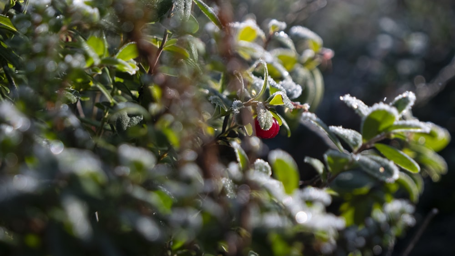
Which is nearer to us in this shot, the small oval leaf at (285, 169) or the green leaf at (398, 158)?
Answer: the small oval leaf
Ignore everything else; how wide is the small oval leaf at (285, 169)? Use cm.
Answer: around 0.7 centimeters
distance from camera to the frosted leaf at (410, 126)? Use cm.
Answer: around 22.1 centimeters
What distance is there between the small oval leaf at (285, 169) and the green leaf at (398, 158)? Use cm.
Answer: around 6.3 centimeters
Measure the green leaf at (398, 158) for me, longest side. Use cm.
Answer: around 1.9 centimeters
